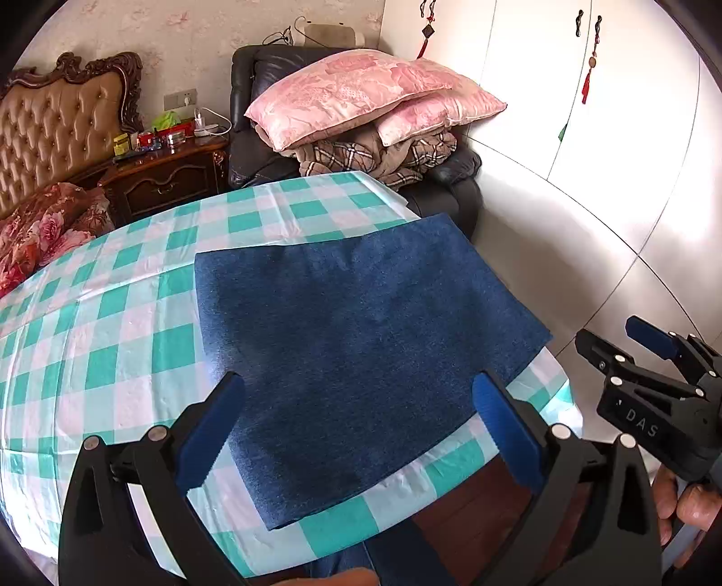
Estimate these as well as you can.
How long would a straight line from the spot at (176, 385) to the blue pants at (361, 342) be (mm)? Number only.

192

If I'm looking through this camera, how far away is the blue pants at (361, 342) (mm)? Number only.

247

Is distance camera to the spot at (321, 469) smaller than 400 mm? Yes or no?

Yes

Is it the spot at (176, 385) or the spot at (553, 193) that's closer to the camera?

spot at (176, 385)

dist the spot at (553, 193) to the nightstand at (167, 176) (mm)? Number only.

1415

